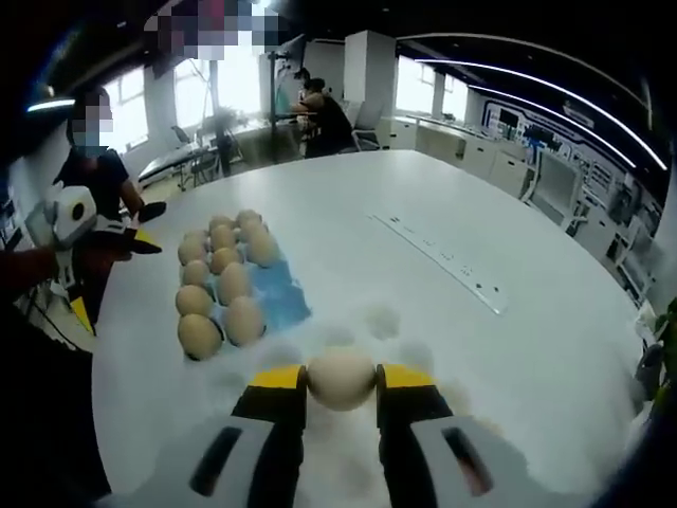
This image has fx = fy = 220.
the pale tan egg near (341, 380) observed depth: 0.099 m.
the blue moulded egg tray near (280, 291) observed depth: 0.236 m.
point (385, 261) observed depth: 0.327 m.
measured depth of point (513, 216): 0.492 m.
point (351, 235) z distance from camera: 0.376 m.
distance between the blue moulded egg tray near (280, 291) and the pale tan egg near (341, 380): 0.154 m.
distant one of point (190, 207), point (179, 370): Point (190, 207).
